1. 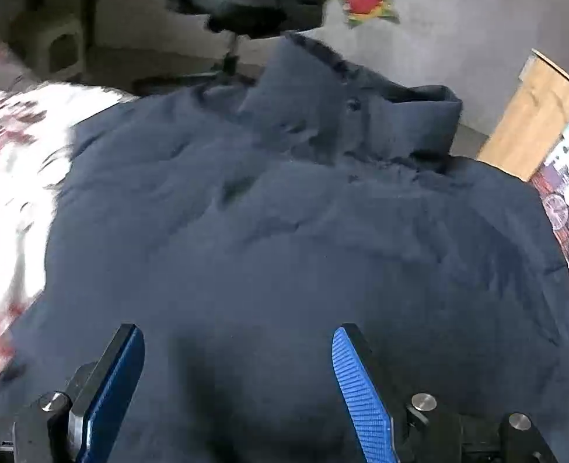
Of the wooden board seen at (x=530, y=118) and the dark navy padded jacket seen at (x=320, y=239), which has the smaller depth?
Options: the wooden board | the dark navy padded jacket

the dark navy padded jacket

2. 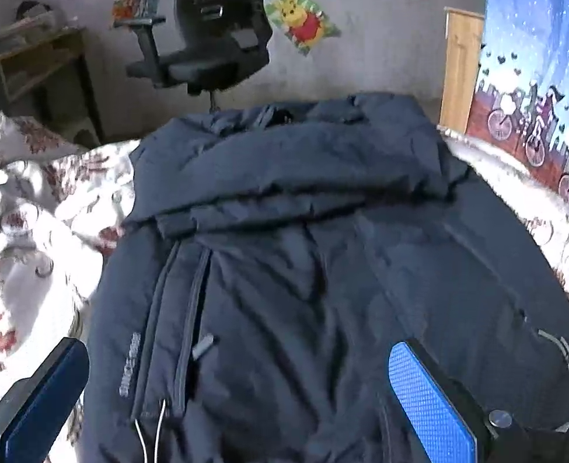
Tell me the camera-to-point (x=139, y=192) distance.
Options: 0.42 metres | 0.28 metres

0.42 metres

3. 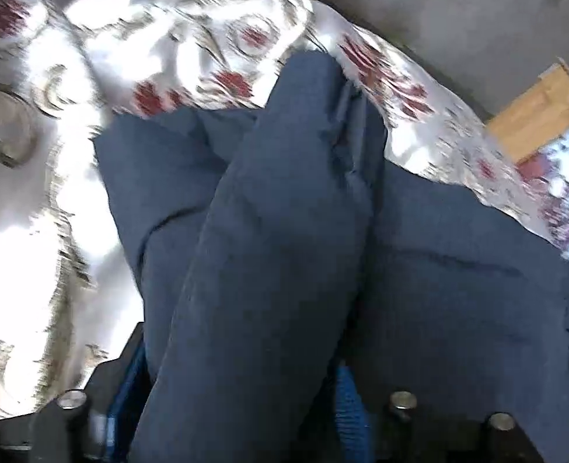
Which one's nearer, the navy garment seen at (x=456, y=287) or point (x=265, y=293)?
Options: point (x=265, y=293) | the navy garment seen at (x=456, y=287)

point (x=265, y=293)

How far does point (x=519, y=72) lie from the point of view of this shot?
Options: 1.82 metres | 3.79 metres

1.82 metres

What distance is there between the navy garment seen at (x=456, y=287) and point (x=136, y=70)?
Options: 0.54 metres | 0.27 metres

0.27 metres

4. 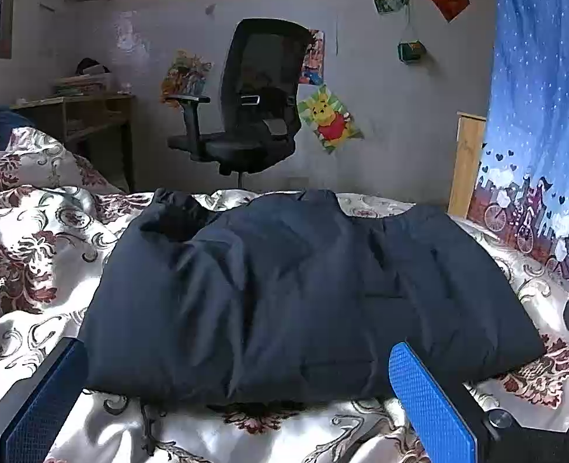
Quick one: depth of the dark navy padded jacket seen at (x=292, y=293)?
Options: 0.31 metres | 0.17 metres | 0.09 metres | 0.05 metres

0.31 metres

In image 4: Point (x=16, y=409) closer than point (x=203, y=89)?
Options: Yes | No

Yes

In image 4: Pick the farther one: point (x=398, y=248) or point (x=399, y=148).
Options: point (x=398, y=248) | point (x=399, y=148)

point (x=399, y=148)

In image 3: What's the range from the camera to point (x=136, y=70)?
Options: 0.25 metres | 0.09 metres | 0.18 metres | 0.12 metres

0.25 metres

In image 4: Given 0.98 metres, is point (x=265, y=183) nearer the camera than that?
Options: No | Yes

No

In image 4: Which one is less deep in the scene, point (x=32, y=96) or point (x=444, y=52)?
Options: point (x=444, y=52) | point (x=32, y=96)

point (x=32, y=96)

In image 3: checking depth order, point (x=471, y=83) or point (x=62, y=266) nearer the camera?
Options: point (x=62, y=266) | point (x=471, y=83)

point (x=62, y=266)

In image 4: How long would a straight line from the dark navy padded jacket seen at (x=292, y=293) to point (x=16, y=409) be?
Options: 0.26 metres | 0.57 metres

0.26 metres

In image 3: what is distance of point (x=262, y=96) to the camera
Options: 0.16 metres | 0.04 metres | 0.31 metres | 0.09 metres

0.31 metres

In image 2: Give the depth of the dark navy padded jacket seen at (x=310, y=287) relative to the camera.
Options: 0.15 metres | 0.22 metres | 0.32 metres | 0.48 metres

0.32 metres

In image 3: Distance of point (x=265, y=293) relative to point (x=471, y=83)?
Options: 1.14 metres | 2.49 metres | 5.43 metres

2.49 metres

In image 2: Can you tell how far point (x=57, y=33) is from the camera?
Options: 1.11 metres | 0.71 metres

1.11 metres

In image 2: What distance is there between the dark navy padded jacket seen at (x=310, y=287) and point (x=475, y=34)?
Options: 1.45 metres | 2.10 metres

1.45 metres

